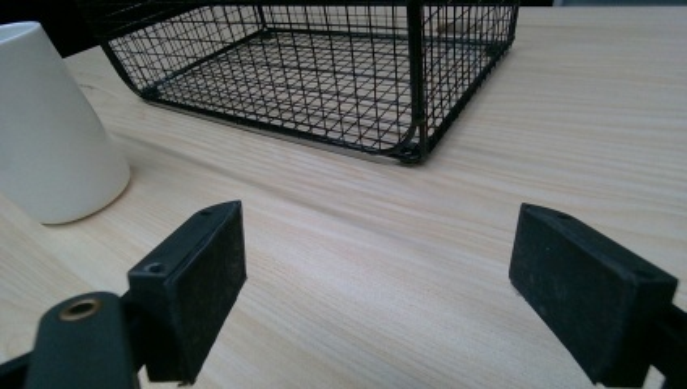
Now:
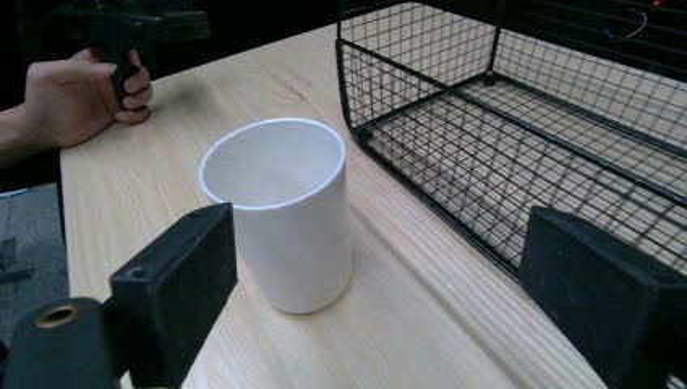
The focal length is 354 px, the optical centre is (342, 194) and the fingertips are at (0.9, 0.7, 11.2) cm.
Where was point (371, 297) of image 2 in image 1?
[153, 188]
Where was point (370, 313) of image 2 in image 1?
[150, 198]
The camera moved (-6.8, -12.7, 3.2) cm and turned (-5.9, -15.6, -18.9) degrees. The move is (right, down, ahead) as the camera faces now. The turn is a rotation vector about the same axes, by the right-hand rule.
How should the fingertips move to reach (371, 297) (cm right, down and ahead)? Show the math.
Match in image 1: (153, 188)
Lens distortion: small
Without the rotation = (153, 188) rotated by (5.9, 15.6, 18.9) degrees = (277, 113)
Parallax in y = 113 - 297 = -184 px
Pixels from centre = 113 - 194 = -81 px
Depth = (focal length · move down - pixels from centre · move ahead) / parallax = (354 · (-12.7) - (-81) · 3.2) / (-184) = (-4495.8 - (-259.2)) / (-184) = -4236.6 / (-184) = 23.0 cm
Right of the camera = (x - centre x) · depth / focal length = (371 - 342) · 23.0 / 354 = 1.9 cm
Down from the camera = (y - centre y) · depth / focal length = (297 - 194) · 23.0 / 354 = 6.7 cm
Offset = (right, down, depth) - fingertips = (1.9, 6.7, 23.0) - (0.9, 0.7, 11.2) = (1.0, 6.0, 11.8) cm
Is that point where the fingertips would close? no
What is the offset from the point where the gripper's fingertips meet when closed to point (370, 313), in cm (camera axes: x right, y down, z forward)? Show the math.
Match in image 1: (150, 198)
Lens distortion: small
Without the rotation = (150, 198) rotated by (5.9, 15.6, 18.9) degrees = (272, 121)
Parallax in y = 121 - 313 = -192 px
Pixels from centre = 121 - 194 = -73 px
Depth = (focal length · move down - pixels from centre · move ahead) / parallax = (354 · (-12.7) - (-73) · 3.2) / (-192) = (-4495.8 - (-233.6)) / (-192) = -4262.2 / (-192) = 22.2 cm
Right of the camera = (x - centre x) · depth / focal length = (370 - 342) · 22.2 / 354 = 1.8 cm
Down from the camera = (y - centre y) · depth / focal length = (313 - 194) · 22.2 / 354 = 7.5 cm
Offset = (right, down, depth) - fingertips = (1.8, 7.5, 22.2) - (0.9, 0.7, 11.2) = (0.9, 6.8, 11.0) cm
Is that point where the fingertips would close? no
